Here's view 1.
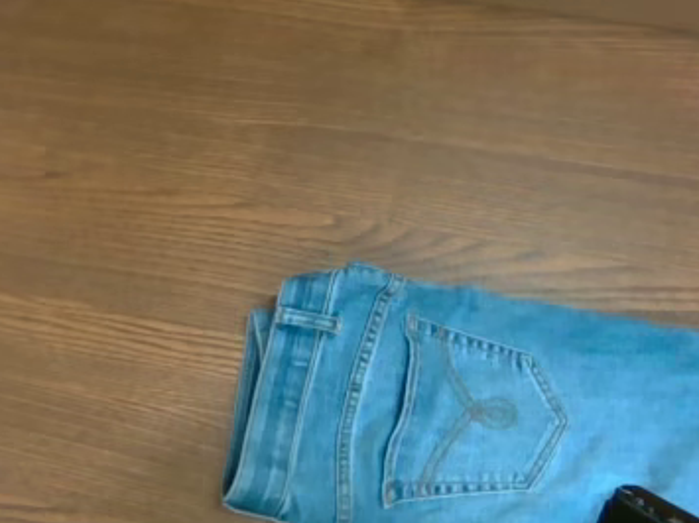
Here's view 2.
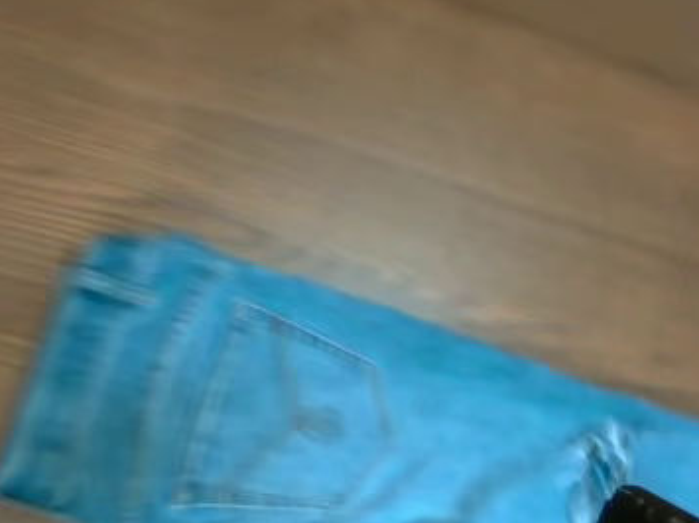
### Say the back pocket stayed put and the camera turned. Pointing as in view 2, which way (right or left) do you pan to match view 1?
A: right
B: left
B

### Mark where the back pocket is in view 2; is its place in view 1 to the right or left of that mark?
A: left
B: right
B

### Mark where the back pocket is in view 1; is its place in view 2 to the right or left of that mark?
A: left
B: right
A

